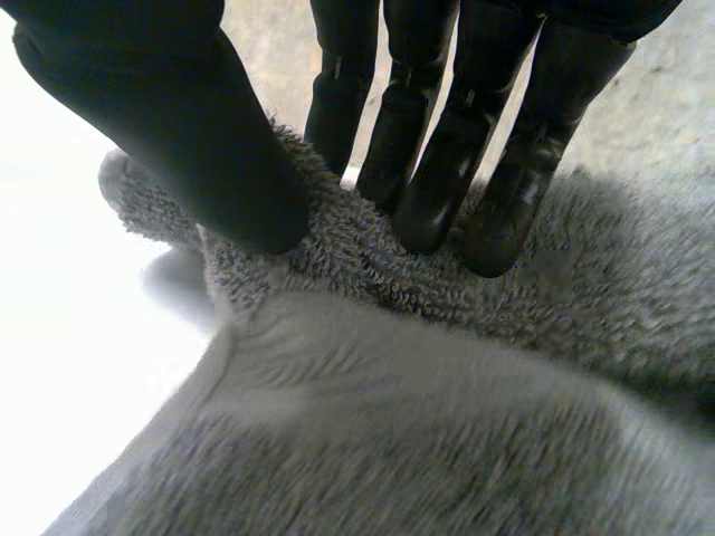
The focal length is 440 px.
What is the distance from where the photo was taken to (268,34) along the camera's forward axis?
0.709 metres

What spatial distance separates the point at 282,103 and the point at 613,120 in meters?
0.484

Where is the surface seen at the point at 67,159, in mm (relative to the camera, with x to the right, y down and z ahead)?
(-349, -129, 532)

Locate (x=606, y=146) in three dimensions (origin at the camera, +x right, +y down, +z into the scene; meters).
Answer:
(0.301, -0.140, 0.521)

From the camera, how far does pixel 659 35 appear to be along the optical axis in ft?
1.555

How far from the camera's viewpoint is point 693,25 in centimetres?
45.9

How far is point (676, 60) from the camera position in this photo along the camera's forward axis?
1.548 ft

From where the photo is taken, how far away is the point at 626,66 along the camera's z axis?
49.4cm

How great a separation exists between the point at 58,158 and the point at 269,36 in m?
0.373

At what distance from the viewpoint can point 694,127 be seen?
477mm

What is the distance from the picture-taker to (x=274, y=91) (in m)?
0.729

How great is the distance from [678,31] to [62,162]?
2.327ft

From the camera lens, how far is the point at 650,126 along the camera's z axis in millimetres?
496

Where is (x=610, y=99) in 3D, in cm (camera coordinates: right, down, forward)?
(29.9, -19.2, 50.8)

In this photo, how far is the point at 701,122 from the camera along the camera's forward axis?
0.474 metres
